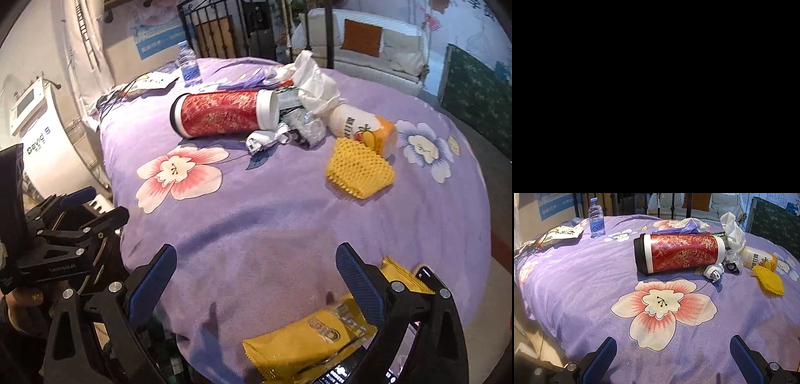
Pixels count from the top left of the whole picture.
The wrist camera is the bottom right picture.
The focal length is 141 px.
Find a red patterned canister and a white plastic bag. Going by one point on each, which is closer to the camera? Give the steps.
Red patterned canister: pixel (679, 253), depth: about 24.9 cm
White plastic bag: pixel (732, 231), depth: about 29.7 cm
Depths: 24.9 < 29.7
Answer: red patterned canister
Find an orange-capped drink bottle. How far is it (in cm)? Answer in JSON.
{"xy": [760, 258], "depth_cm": 30.7}
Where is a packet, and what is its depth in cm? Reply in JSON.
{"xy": [563, 231], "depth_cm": 43.3}
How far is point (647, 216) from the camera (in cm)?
63.2
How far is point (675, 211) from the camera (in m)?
1.39
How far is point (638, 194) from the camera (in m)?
1.78
